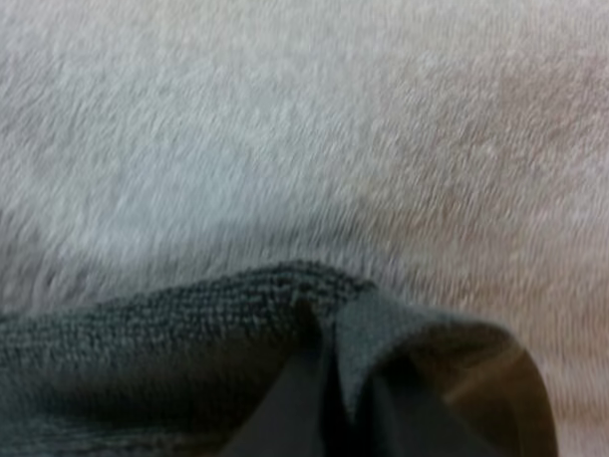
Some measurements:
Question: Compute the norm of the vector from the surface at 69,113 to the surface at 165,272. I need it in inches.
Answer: 3.6 in

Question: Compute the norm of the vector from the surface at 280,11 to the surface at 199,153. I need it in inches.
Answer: 3.1 in

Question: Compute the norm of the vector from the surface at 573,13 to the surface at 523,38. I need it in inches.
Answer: 1.0 in

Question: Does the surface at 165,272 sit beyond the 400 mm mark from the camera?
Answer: No

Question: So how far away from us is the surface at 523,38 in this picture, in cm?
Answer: 28.0 cm

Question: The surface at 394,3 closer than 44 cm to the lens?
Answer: Yes

